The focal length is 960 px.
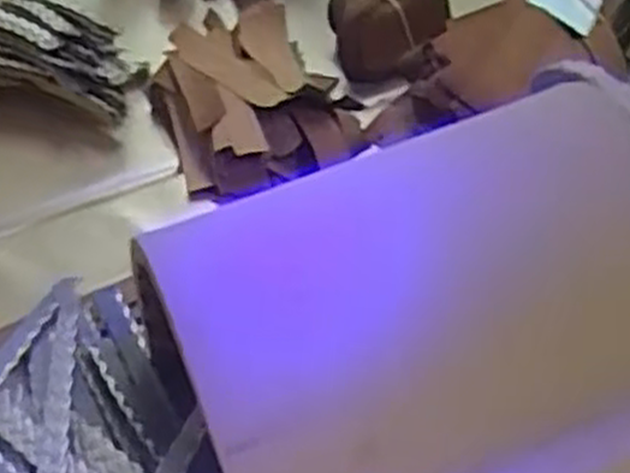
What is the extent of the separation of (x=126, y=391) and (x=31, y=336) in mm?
67

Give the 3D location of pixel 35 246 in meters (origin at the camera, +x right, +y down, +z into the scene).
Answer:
(-0.144, 0.005, 0.499)

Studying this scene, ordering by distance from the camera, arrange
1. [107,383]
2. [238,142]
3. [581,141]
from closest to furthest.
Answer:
[581,141] < [107,383] < [238,142]

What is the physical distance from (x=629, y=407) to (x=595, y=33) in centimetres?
21.9

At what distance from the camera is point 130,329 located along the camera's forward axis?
431 mm

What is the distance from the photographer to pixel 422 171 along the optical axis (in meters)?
0.370

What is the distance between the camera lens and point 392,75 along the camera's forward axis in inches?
21.74

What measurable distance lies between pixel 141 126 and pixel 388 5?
0.165m

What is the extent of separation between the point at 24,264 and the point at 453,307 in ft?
0.739

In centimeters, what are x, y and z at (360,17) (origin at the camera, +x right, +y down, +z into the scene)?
(2.7, -13.1, 56.6)

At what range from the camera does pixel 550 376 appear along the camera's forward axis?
0.386m

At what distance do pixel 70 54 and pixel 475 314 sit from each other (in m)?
0.309

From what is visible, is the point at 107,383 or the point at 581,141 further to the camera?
the point at 107,383

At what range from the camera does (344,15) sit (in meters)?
0.579

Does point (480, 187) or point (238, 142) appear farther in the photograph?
point (238, 142)

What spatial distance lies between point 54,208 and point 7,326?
0.313 feet

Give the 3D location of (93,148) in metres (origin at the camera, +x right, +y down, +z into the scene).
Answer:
(-0.130, -0.052, 0.563)

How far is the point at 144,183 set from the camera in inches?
20.84

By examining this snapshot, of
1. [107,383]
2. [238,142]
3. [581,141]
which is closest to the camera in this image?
[581,141]

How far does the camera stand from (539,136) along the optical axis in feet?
1.217

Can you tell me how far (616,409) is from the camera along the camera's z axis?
0.382 metres

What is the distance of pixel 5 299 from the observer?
1.540ft
